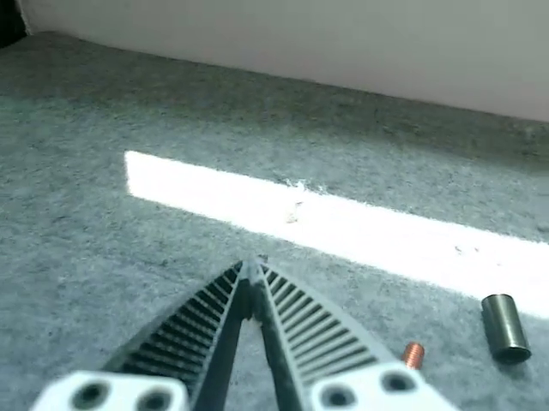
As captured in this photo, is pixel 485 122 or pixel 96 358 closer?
pixel 96 358

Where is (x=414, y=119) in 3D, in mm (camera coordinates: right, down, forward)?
(144, -88, 399)

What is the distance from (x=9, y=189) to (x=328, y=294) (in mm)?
251

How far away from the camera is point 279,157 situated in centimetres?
34.1

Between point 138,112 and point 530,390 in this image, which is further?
point 138,112

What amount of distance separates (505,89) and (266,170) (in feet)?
0.894

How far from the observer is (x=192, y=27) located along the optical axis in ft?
1.490

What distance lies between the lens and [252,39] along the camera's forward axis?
1.452 feet

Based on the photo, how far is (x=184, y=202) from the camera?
0.293 metres

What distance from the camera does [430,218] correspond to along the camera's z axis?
0.962 ft

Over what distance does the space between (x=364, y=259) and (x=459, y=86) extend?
0.261m

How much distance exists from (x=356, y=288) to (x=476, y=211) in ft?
0.421

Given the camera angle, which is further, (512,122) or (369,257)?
(512,122)

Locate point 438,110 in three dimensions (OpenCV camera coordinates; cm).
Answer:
(17.5, -10.1, 41.4)

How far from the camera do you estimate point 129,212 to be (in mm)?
283

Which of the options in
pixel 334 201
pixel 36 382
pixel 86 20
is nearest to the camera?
pixel 36 382

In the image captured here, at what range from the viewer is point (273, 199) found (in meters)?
0.301

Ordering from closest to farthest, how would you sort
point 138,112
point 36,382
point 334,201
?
point 36,382
point 334,201
point 138,112

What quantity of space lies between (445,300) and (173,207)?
0.643 ft

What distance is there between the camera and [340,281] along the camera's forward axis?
247 mm

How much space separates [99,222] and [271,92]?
0.239m

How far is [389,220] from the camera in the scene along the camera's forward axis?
0.950 feet

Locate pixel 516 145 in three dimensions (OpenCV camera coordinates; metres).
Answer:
(0.232, -0.057, 0.371)
